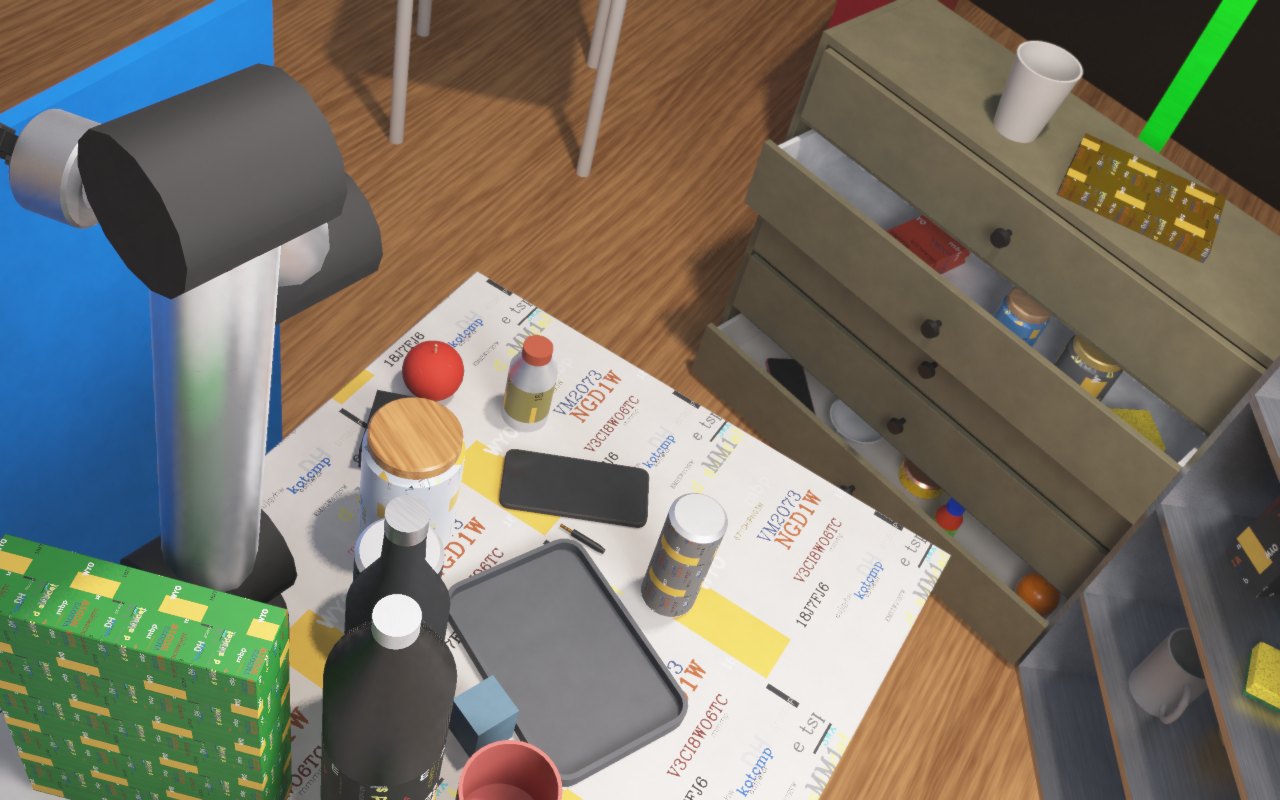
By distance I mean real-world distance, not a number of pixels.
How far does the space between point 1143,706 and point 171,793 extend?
1304 mm

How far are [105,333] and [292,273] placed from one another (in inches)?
28.60

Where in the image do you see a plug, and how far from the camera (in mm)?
(584, 539), 1216 mm

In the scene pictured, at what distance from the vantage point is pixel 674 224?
2.537 m

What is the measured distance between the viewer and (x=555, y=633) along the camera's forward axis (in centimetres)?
114.9

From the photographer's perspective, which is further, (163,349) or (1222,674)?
(1222,674)

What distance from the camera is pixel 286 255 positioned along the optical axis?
0.745 metres

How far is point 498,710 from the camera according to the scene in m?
1.038

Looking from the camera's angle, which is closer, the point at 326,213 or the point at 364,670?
the point at 326,213

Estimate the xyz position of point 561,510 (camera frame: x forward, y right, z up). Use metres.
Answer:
(1.232, -0.077, -0.108)

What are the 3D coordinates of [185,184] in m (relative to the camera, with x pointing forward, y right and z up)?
(0.601, -0.216, 0.102)

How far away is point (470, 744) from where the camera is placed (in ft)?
3.428

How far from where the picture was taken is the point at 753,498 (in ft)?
4.262

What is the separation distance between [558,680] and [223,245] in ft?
1.991

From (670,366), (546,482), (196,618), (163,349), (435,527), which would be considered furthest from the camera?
(670,366)

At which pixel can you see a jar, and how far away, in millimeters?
(412, 461), 1066 millimeters

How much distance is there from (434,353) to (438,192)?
4.143 feet

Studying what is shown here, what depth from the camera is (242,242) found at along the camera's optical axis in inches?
24.90

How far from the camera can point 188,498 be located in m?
0.846
